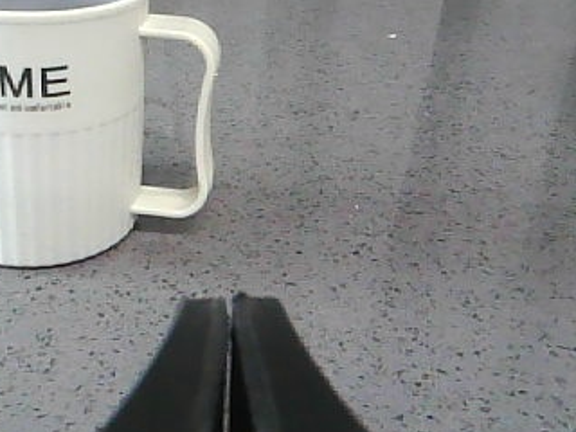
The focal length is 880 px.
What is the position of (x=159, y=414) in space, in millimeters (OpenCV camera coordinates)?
(-12, 19, 84)

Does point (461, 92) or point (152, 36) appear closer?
point (152, 36)

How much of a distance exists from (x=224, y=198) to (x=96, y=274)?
76mm

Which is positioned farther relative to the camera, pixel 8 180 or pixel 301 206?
pixel 301 206

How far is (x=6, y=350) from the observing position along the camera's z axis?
0.28 metres

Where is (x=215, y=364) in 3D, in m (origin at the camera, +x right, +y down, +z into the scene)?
(-0.008, 0.016, 0.094)

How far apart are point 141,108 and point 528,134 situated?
0.22 meters

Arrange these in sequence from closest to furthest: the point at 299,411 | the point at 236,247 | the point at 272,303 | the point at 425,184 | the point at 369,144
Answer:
the point at 299,411 < the point at 272,303 < the point at 236,247 < the point at 425,184 < the point at 369,144

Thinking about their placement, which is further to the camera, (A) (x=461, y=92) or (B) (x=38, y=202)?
(A) (x=461, y=92)

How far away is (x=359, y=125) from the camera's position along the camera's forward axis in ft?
1.49

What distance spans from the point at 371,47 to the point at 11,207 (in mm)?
311

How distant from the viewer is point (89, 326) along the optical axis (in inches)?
11.59

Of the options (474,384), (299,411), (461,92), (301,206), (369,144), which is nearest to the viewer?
(299,411)

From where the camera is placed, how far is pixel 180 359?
9.5 centimetres

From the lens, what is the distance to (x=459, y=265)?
34.7 cm

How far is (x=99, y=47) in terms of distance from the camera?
283 mm

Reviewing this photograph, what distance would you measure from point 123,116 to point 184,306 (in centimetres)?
20.6

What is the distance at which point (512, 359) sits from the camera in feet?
0.98

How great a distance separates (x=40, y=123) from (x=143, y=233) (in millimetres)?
75

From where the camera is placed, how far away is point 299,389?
0.296ft

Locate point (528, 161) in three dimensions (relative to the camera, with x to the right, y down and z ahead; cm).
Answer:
(11.4, -2.6, 43.0)

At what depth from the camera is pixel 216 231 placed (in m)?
0.35
